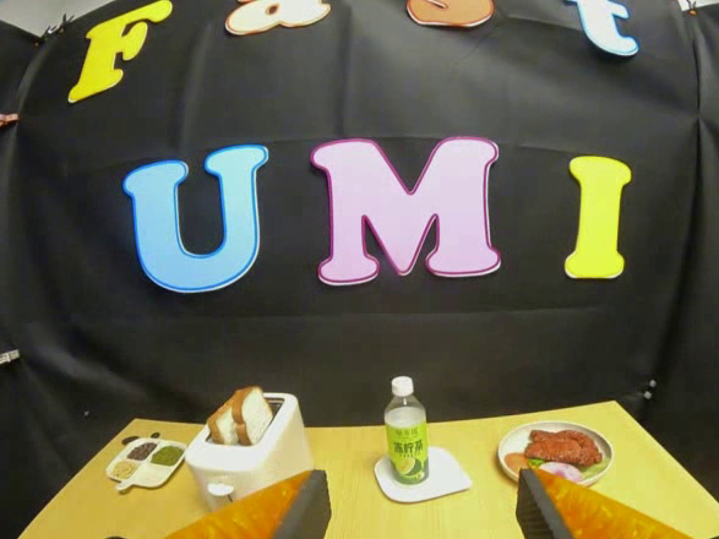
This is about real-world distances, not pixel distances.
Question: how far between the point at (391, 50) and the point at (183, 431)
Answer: About 105.7 centimeters, straight-line.

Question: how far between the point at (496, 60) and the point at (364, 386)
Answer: About 85.6 centimeters, straight-line.

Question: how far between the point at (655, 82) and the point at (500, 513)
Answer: About 111.6 centimeters, straight-line.

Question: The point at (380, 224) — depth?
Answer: I'd estimate 76.7 centimeters.

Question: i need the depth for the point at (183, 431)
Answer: It's 80.6 centimeters away.

